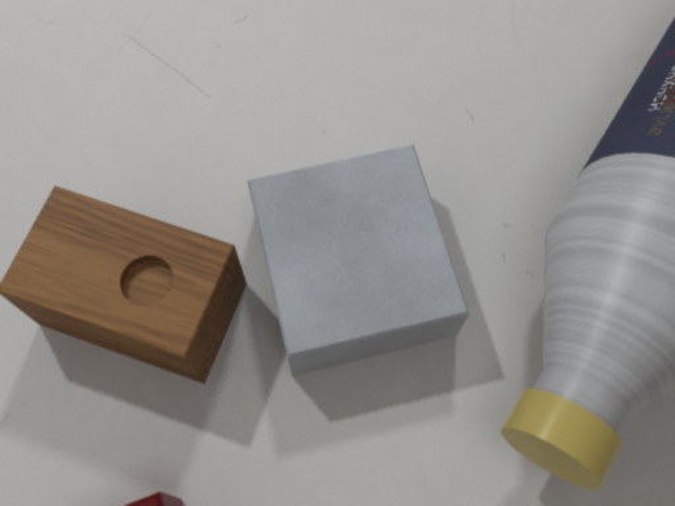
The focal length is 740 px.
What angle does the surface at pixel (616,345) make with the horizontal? 26 degrees
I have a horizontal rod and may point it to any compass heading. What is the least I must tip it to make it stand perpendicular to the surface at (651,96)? 35 degrees
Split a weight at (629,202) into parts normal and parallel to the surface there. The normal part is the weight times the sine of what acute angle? 58 degrees
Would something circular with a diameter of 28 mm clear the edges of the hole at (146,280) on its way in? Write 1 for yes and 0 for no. 0
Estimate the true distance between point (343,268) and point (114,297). 71 mm
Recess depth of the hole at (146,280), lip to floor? 4 mm
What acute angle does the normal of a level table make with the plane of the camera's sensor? 68 degrees
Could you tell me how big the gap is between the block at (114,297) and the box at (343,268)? 8 mm
